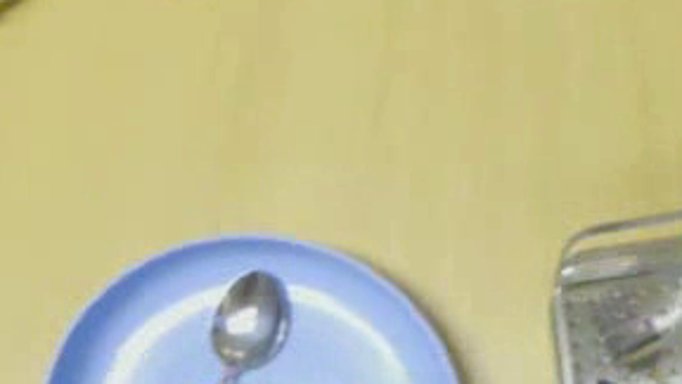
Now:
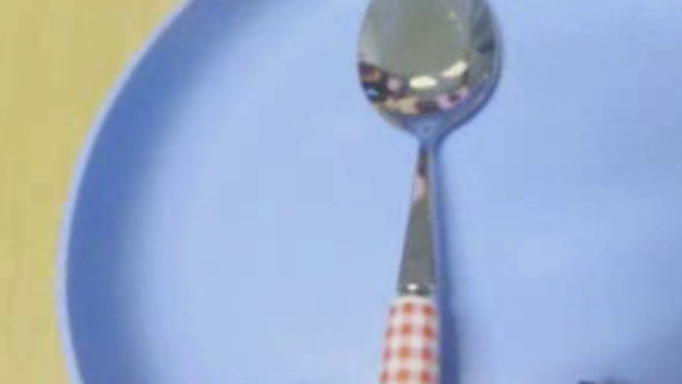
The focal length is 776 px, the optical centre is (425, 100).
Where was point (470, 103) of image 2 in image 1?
[251, 355]
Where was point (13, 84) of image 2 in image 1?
[34, 249]
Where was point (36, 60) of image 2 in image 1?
[50, 238]
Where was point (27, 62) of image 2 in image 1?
[44, 238]
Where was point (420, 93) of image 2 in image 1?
[228, 344]
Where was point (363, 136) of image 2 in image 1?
[199, 353]
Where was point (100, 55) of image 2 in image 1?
[85, 250]
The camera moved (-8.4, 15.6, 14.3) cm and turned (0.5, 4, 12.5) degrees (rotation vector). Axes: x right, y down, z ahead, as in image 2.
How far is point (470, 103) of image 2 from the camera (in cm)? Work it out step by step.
In image 1: (251, 355)
Lens distortion: too large to triangulate
Depth ~ 19.0 cm
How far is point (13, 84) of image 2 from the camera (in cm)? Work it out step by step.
In image 1: (34, 249)
Lens distortion: too large to triangulate
Depth ~ 23.5 cm
